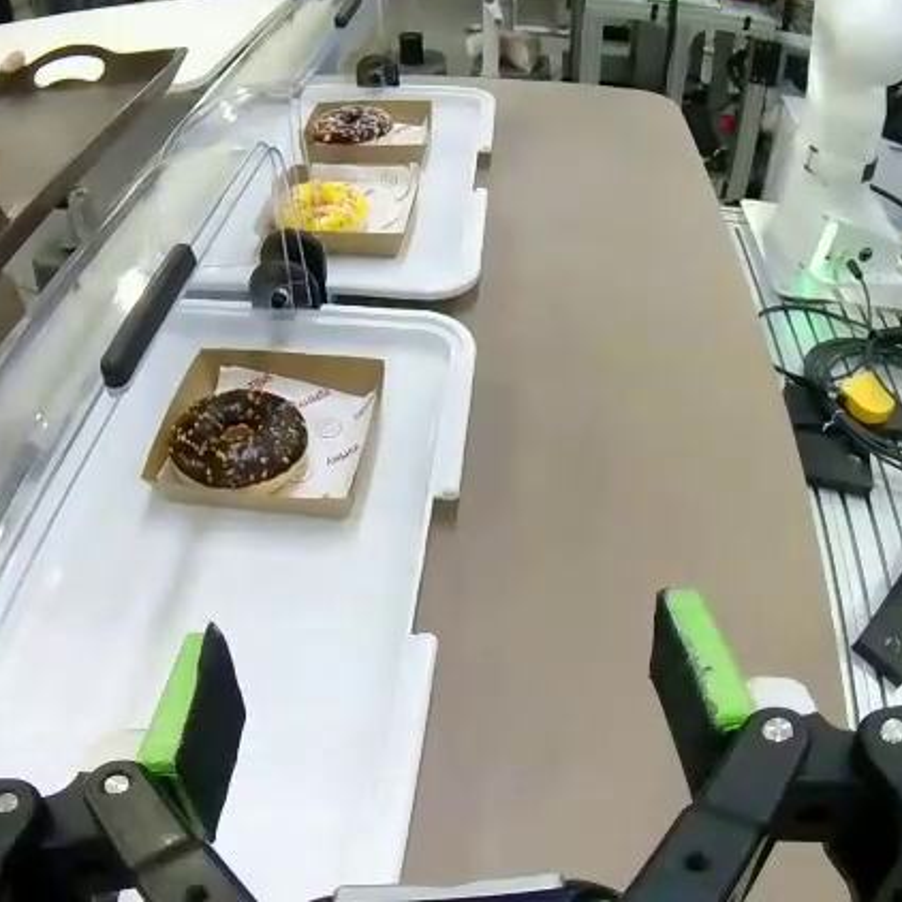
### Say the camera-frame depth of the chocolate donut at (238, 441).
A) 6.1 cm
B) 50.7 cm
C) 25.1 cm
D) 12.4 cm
B

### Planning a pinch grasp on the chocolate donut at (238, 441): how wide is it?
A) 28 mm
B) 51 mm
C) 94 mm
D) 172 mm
C

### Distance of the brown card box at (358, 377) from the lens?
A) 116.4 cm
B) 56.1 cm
B

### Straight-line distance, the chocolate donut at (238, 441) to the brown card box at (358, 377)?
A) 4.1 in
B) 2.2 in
A

